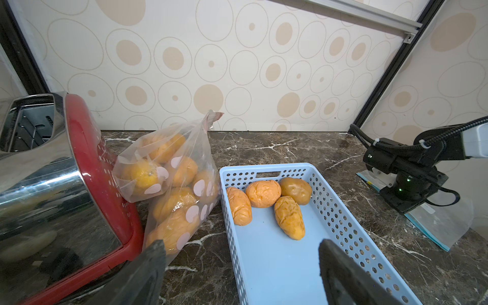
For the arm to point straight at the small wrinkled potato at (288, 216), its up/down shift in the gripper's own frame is 18.8 cm down.
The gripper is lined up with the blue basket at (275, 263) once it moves 6.4 cm to the right and 23.9 cm down.
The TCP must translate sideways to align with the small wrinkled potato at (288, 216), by 9.8 cm to the right.
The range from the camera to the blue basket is 32.8 cm.
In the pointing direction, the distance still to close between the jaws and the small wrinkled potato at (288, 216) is 20.0 cm.
